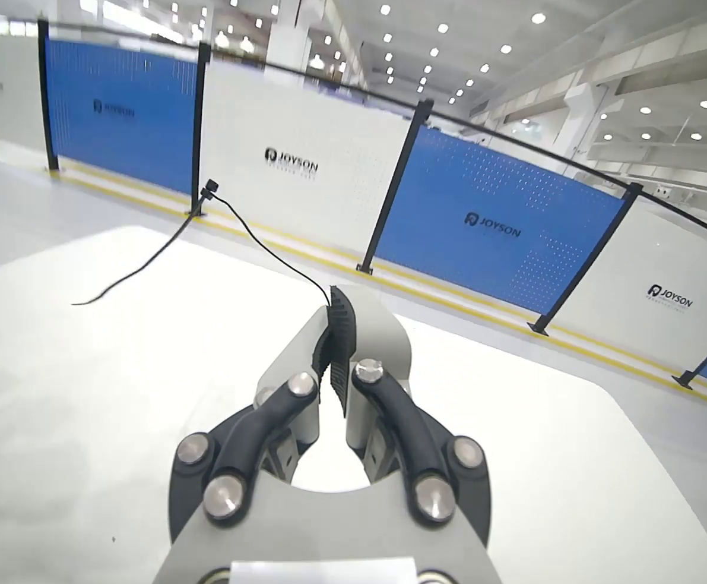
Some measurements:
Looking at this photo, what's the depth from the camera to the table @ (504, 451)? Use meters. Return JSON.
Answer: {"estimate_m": 0.333}
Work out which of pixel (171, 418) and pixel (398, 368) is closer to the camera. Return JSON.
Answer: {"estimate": "pixel (398, 368)"}
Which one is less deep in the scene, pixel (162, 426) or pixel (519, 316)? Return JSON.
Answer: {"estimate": "pixel (162, 426)"}
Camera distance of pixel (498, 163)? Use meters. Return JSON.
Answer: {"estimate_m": 1.828}
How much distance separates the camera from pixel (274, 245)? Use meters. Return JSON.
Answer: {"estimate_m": 2.045}
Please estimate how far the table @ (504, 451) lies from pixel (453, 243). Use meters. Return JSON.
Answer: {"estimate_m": 1.944}
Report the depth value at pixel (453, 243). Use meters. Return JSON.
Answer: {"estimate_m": 2.125}
